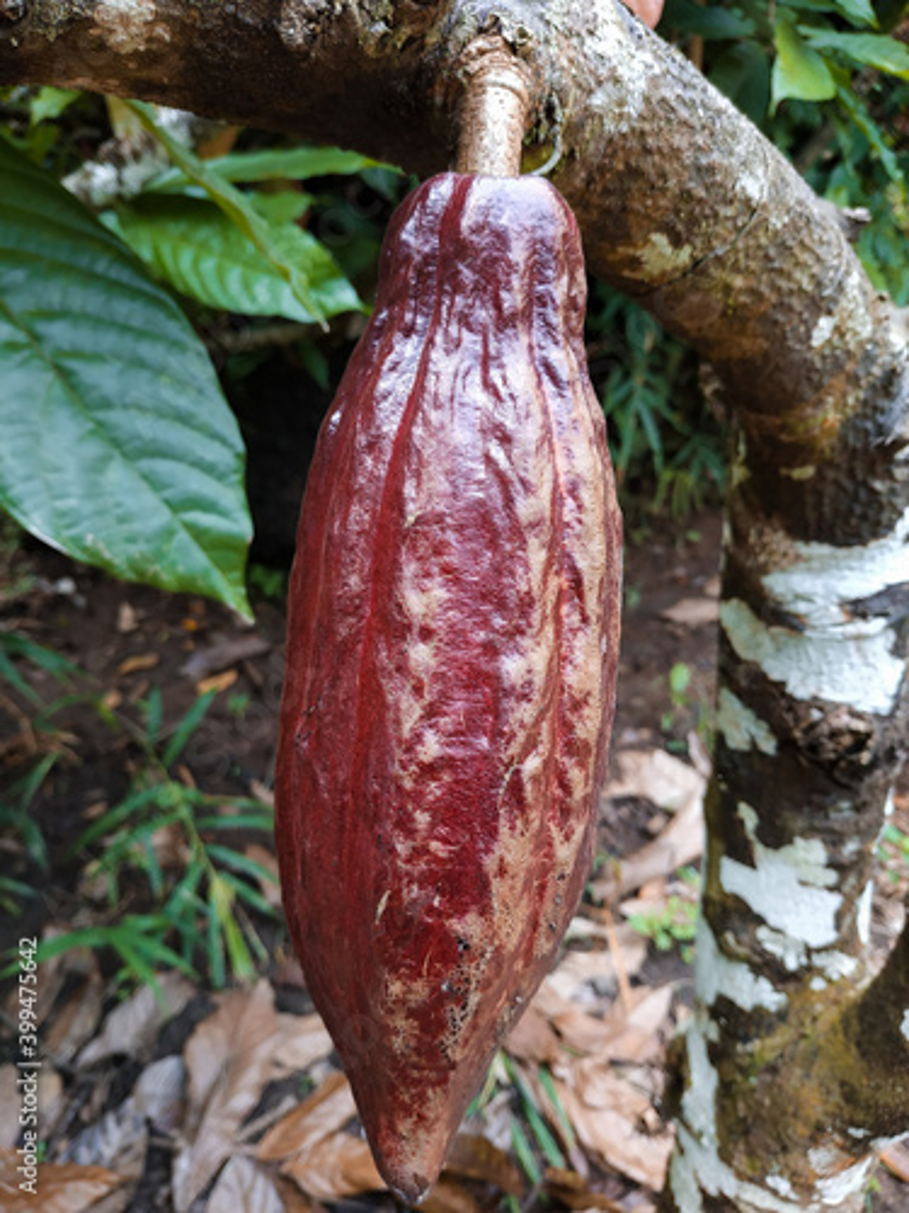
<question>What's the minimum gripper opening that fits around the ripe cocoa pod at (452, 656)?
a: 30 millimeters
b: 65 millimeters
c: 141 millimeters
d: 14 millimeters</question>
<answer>b</answer>
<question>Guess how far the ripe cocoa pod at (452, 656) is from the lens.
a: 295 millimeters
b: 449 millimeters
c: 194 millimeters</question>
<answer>a</answer>
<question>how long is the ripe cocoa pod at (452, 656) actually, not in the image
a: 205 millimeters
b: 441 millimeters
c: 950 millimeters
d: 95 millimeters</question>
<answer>a</answer>
